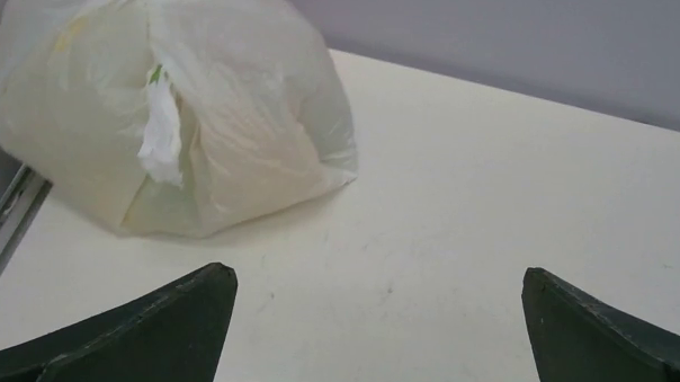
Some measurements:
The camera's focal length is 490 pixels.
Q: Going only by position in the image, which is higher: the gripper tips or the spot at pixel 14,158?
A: The spot at pixel 14,158 is higher in the image.
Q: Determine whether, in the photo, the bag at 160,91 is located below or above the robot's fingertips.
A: In the photo, the bag at 160,91 is above the robot's fingertips.
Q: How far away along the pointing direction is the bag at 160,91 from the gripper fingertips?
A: 171 millimetres in the pointing direction.
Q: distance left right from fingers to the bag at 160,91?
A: It's 142 millimetres to the left.
